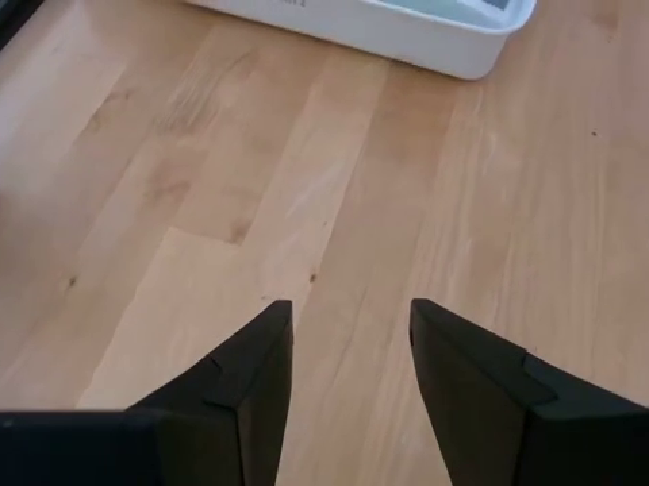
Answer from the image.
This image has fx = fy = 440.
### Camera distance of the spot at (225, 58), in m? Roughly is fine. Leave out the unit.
0.31

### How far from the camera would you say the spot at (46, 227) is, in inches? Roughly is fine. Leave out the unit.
10

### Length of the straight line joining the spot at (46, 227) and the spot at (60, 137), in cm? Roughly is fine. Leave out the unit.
7

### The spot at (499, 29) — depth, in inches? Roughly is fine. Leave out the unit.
10

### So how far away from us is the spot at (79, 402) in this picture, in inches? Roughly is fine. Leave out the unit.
8

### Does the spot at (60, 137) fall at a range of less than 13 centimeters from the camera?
no

